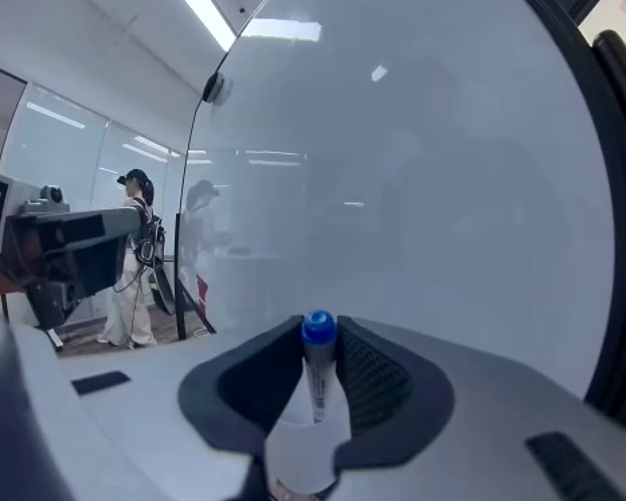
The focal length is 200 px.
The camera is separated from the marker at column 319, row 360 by 0.11 metres.
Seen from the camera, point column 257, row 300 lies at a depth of 0.29 metres.
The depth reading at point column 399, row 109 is 0.12 metres.
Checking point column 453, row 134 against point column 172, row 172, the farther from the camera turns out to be point column 172, row 172.
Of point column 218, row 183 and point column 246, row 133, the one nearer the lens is point column 246, row 133.
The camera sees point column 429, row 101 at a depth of 0.10 metres.
